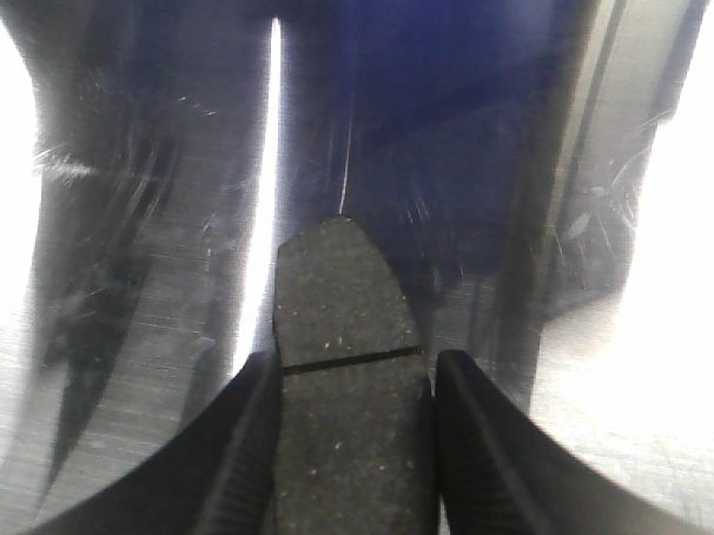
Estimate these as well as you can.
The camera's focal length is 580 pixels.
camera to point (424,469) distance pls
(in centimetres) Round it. Roughly 11 cm.
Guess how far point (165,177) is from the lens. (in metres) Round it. Somewhere near 0.24 m.
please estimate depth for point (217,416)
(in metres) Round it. 0.09 m or so.
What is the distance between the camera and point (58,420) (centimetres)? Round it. I'd say 21 cm.
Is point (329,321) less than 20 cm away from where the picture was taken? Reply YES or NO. YES.
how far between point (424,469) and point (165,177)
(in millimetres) About 175 mm, straight-line.
